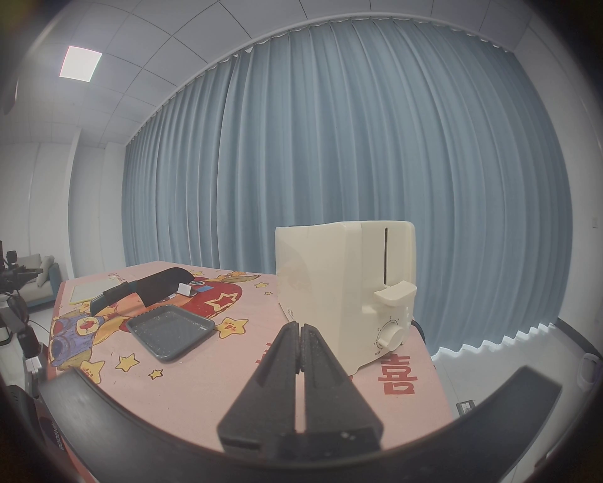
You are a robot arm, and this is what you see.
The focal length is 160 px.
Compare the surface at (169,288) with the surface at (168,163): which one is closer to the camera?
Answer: the surface at (169,288)
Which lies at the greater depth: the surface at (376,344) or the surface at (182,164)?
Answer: the surface at (182,164)
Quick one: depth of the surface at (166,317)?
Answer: 23.2cm
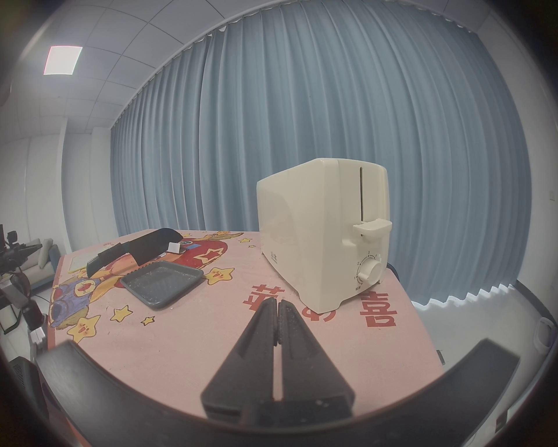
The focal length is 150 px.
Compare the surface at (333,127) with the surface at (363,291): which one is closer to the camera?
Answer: the surface at (363,291)
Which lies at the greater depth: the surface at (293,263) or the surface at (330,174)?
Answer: the surface at (293,263)
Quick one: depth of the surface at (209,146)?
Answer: 110.8cm
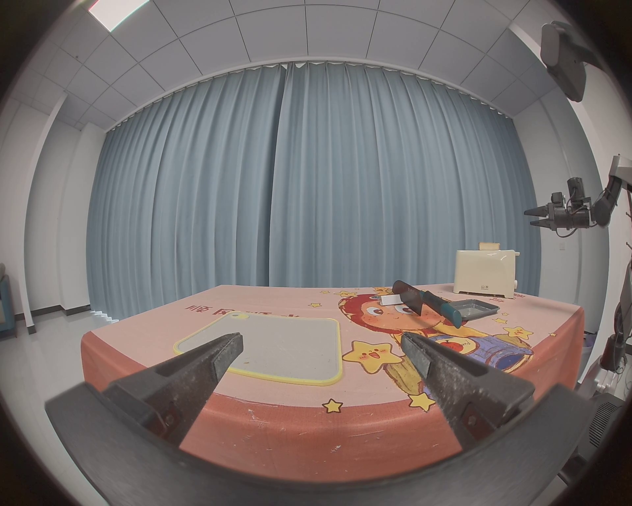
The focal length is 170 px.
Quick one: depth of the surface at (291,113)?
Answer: 120.4cm
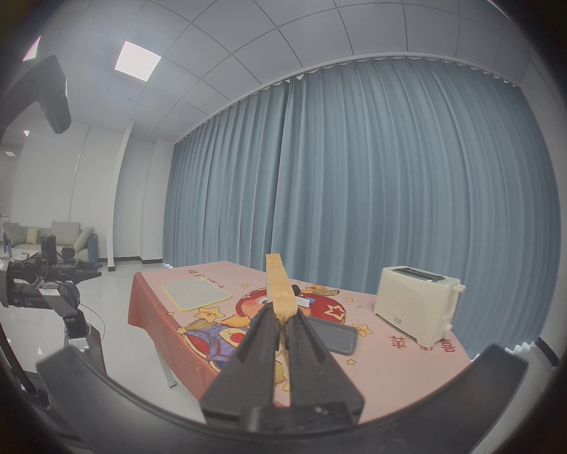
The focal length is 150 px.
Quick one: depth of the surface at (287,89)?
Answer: 148.3cm
